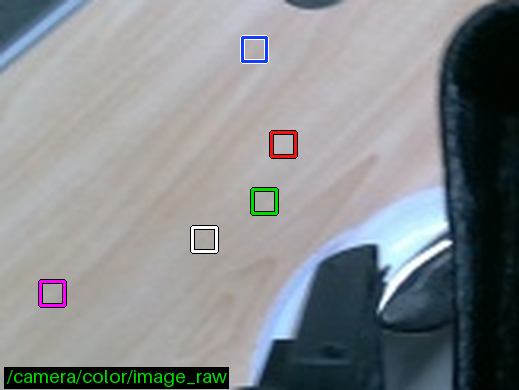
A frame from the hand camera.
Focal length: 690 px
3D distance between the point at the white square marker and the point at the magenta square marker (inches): 3.0
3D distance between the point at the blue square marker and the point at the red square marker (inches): 2.4
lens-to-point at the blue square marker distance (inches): 15.0
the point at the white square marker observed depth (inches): 13.3
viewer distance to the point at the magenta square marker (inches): 13.5
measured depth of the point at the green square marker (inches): 13.4
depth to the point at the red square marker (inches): 13.8
